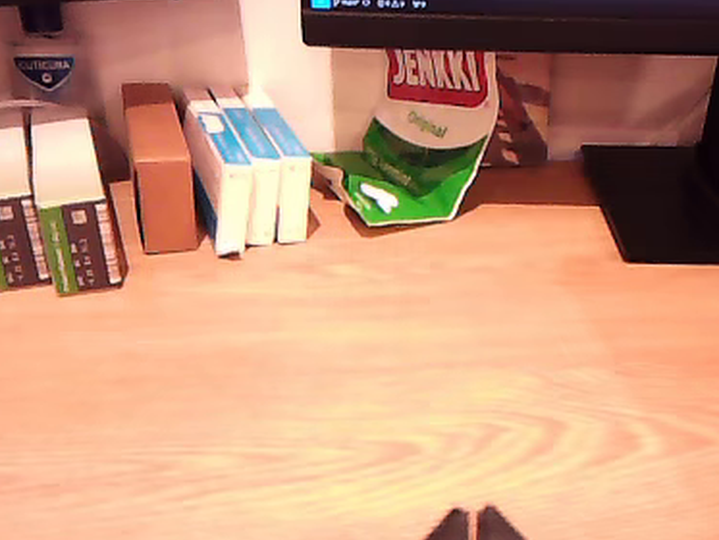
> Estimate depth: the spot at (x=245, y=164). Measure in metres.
0.504
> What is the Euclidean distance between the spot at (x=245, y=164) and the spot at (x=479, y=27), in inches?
5.9
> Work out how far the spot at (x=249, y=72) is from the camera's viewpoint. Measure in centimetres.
63.0
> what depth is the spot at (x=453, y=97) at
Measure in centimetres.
57.2
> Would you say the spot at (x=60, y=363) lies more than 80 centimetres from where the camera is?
Nope
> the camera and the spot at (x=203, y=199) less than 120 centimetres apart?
Yep
